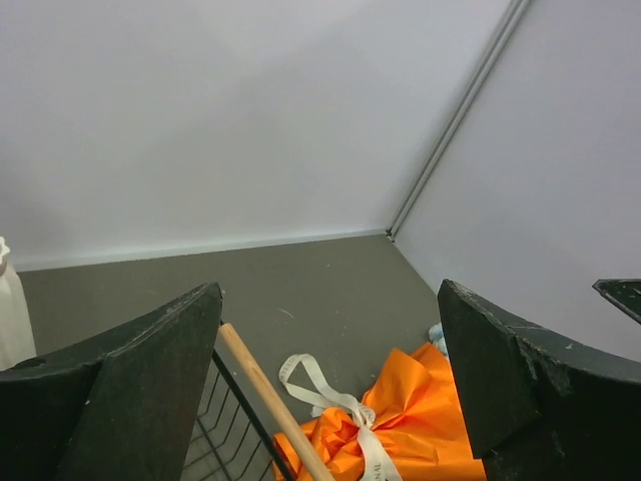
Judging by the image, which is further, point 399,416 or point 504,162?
point 504,162

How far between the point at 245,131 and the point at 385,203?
0.518 metres

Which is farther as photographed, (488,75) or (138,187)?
(488,75)

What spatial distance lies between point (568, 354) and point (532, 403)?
1.3cm

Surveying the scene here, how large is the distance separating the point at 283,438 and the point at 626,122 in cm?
82.4

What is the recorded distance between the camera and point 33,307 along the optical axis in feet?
2.132

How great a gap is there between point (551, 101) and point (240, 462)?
0.910m

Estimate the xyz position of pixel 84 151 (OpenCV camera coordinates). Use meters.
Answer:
(-0.401, -0.149, 0.645)

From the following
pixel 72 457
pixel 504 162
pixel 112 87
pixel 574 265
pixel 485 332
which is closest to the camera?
pixel 72 457

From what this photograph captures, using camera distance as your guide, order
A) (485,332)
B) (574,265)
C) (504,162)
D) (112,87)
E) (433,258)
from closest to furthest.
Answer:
(485,332) < (112,87) < (574,265) < (504,162) < (433,258)

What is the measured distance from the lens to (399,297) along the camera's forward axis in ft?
3.228

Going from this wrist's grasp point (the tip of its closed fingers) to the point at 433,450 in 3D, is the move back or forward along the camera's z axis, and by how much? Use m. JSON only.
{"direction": "forward", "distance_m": 0.464}

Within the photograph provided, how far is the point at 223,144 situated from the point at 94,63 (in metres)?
0.251

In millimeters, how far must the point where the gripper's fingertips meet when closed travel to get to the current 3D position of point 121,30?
601

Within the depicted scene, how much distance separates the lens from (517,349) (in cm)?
8.7

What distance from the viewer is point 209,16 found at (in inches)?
23.76

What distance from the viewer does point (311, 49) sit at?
72.4 cm

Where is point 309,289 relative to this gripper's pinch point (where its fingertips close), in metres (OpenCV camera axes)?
(-0.037, 0.091, 0.752)

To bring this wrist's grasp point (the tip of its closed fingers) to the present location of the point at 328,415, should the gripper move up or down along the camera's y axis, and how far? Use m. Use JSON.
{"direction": "down", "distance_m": 0.260}

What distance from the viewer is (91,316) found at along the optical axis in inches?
26.45

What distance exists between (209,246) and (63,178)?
1.064 ft

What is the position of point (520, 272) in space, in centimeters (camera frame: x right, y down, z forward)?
(46.3, 7.4, 92.6)

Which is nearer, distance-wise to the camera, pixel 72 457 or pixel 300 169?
pixel 72 457

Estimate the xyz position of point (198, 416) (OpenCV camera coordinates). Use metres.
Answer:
(-0.199, 0.274, 0.608)

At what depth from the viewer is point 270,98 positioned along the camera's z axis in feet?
2.461

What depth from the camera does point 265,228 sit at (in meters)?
0.976

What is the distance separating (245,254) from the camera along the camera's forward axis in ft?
3.019
